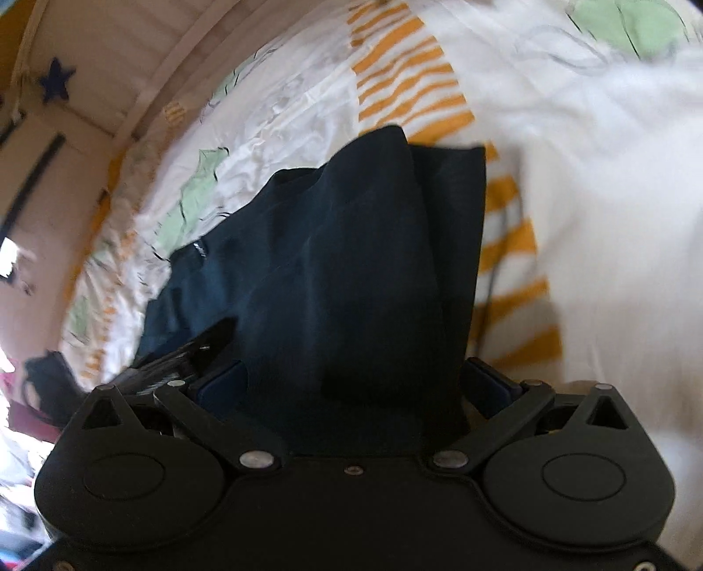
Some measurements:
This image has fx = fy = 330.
Which lies at the greater depth: pixel (423, 134) or pixel (226, 47)? Reply in plain English.
=> Ranking pixel (423, 134) and pixel (226, 47) by depth, the farther comes out as pixel (226, 47).
How long would a straight line from pixel (423, 134) to pixel (460, 140) be? Reply in plain English.
=> The real-world distance between pixel (423, 134) and pixel (460, 140) is approximately 0.032 m.
distance camera pixel (498, 23)
Reply in plain English.
=> Seen from the camera, pixel (498, 23) lies at a depth of 0.185 m.
